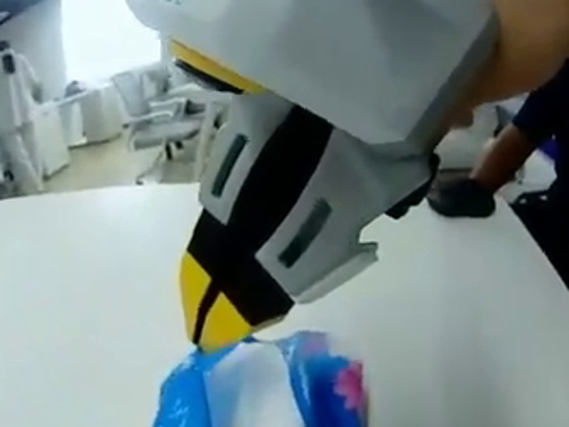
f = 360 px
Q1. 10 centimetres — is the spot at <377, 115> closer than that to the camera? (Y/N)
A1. Y

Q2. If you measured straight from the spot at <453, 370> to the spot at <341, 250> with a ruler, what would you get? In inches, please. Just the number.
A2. 6.3

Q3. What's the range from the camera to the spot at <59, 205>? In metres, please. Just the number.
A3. 0.506

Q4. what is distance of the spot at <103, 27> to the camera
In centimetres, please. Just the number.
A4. 391.1

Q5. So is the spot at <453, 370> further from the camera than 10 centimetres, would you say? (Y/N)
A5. Y

